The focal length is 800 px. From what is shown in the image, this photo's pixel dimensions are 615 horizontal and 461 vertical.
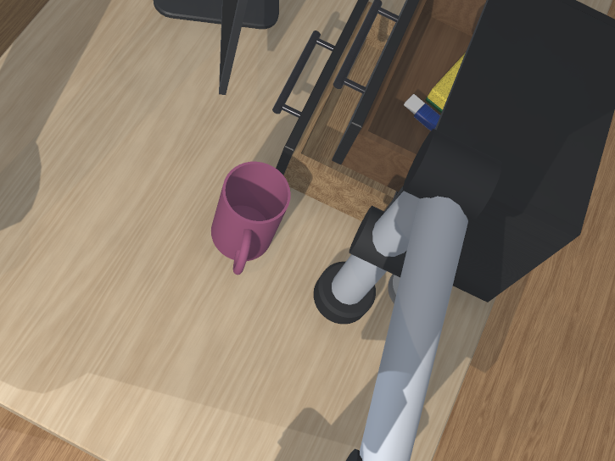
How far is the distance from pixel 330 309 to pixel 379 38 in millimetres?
393

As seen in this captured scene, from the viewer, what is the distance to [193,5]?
3.522ft

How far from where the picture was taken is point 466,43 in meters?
1.012

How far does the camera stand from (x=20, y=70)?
99.2cm

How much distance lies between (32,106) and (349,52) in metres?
0.392

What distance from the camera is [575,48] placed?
91.5cm

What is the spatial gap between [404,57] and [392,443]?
20.59 inches

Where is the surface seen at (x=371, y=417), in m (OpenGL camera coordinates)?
(0.051, -0.147, -0.633)

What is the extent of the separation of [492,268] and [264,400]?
30.2 centimetres

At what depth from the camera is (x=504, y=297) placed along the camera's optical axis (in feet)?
5.753

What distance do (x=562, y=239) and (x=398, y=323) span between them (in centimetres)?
28.9

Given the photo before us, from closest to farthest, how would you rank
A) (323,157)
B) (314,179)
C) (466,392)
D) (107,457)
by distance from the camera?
1. (107,457)
2. (314,179)
3. (323,157)
4. (466,392)

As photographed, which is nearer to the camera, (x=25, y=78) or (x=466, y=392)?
(x=25, y=78)

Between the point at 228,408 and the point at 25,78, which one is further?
the point at 25,78

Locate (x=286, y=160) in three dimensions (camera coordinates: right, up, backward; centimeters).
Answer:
(-2.5, 8.2, -94.2)

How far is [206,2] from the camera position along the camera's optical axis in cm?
108.0

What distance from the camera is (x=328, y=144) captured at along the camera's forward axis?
1029mm

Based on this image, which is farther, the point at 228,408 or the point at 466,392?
the point at 466,392

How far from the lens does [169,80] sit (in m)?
1.032

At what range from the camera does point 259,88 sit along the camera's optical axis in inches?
41.62

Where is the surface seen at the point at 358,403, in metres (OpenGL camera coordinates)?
(0.058, -0.199, -0.921)

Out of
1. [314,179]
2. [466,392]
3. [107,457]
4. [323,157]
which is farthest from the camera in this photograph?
[466,392]

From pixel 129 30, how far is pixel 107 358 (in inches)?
17.17
